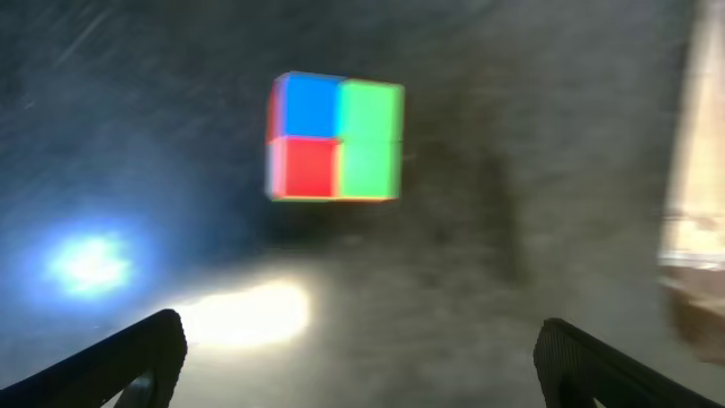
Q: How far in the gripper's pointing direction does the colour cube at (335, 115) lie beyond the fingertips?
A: 3 in
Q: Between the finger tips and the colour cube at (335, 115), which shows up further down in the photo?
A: the finger tips
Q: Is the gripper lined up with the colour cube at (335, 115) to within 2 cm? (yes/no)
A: no
